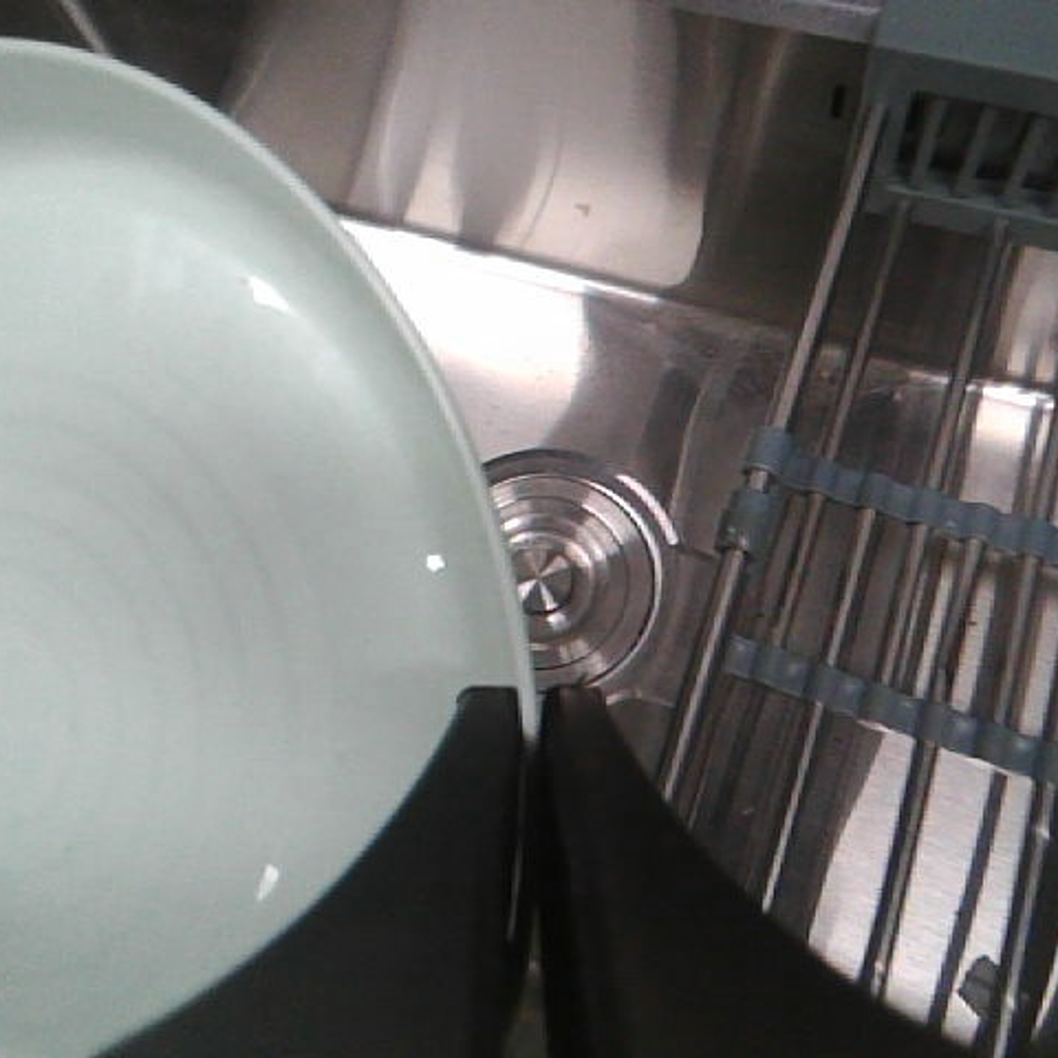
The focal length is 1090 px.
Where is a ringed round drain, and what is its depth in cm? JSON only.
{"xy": [583, 538], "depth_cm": 53.3}
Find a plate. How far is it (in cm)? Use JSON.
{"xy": [170, 578], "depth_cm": 15.5}
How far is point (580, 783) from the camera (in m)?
0.09
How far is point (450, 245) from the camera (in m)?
0.60
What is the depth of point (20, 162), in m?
0.16
